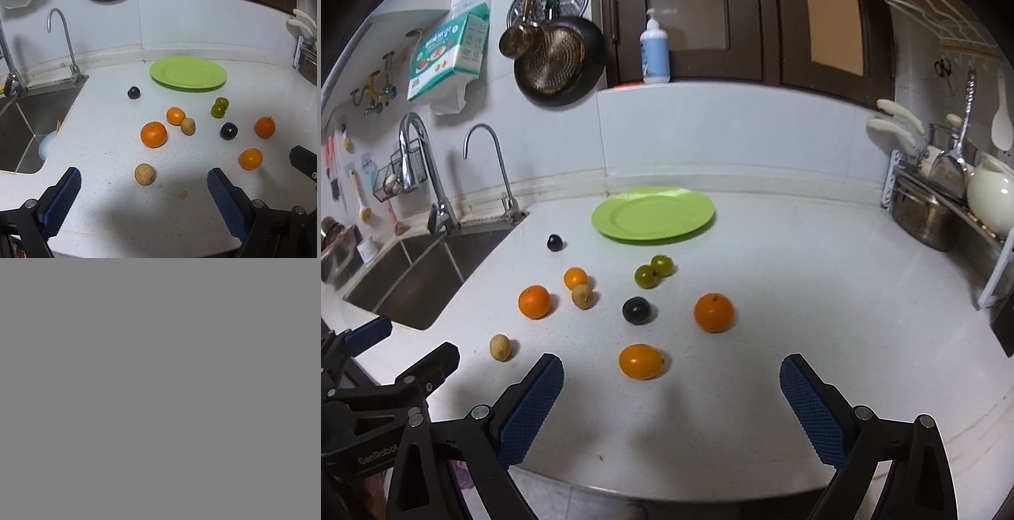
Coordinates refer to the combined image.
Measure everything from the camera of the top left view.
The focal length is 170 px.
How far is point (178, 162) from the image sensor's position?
244mm

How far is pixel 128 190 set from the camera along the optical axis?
0.211m

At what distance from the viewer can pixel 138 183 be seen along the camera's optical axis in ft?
0.719

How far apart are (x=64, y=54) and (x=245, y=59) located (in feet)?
2.301

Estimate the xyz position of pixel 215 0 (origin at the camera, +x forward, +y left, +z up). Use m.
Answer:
(0.426, -0.209, 0.430)

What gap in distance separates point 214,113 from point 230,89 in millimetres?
141

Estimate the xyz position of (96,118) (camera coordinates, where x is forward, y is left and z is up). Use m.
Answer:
(0.329, 0.127, 0.022)

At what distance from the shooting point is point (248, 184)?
20.7 centimetres

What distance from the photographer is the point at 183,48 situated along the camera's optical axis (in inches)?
21.14

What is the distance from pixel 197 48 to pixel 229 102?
0.937 ft

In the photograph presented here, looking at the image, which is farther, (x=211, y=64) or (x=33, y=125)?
(x=33, y=125)

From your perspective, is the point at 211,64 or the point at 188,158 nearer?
the point at 188,158

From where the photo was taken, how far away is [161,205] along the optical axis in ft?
0.641

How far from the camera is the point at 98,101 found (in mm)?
378

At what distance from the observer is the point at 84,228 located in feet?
0.549

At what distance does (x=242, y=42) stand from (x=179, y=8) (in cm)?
27.6

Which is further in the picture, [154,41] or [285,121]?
[154,41]
